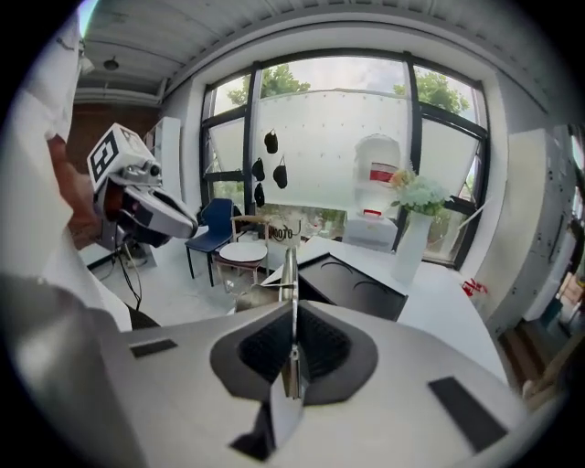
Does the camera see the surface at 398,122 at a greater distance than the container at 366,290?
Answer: Yes.
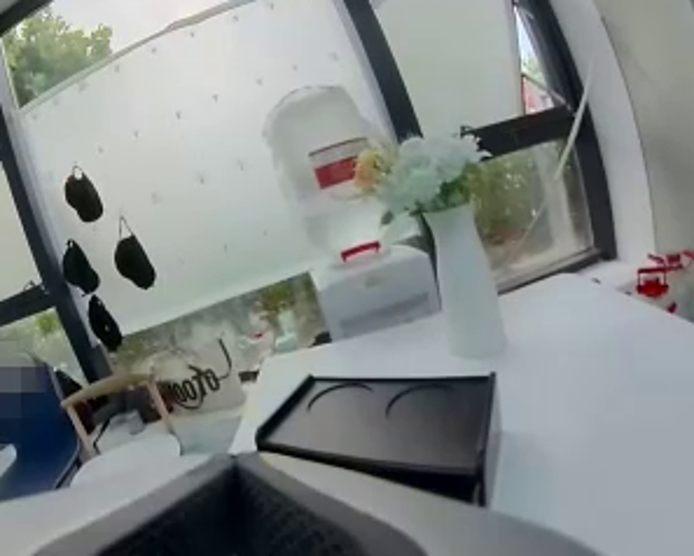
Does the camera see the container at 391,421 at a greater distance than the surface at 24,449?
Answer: No.
